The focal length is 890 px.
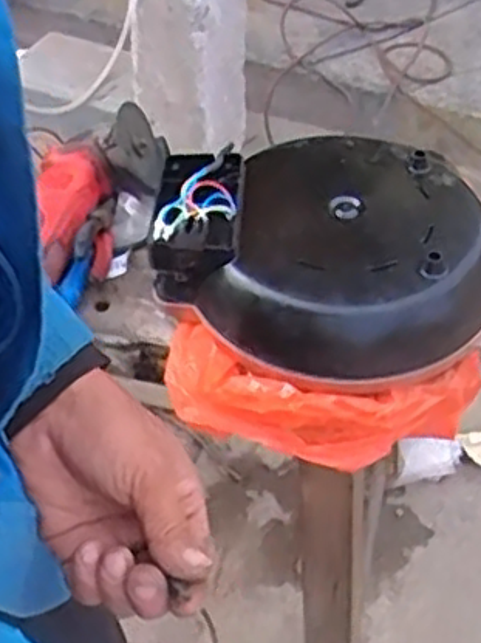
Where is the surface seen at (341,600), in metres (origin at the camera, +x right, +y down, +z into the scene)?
(0.119, 0.325, 1.066)

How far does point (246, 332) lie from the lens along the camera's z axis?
833 mm

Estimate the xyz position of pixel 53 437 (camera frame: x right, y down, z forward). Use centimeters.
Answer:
(-9.6, 5.9, 48.0)

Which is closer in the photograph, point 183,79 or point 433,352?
point 433,352

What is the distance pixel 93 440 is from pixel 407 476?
1203 mm

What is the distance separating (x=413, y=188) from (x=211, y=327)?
0.840ft

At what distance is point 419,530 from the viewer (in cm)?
155.3

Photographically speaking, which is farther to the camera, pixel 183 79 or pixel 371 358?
pixel 183 79

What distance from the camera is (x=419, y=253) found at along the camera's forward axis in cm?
82.6

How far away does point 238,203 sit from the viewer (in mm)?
883

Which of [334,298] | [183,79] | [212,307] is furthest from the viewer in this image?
[183,79]

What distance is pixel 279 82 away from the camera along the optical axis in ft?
6.185

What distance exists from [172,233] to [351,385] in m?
0.223

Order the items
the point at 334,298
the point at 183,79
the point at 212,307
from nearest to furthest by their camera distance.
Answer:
the point at 334,298, the point at 212,307, the point at 183,79

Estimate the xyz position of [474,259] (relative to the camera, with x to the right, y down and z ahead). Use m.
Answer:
(0.226, -0.059, 0.843)

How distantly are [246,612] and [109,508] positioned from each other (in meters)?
1.021

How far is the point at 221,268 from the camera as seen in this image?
869 millimetres

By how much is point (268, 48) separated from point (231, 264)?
3.784 feet

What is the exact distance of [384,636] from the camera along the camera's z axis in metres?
1.462

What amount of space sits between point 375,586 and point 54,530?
1.115m

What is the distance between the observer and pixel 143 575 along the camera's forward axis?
18.03 inches

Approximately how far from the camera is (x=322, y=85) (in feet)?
6.060
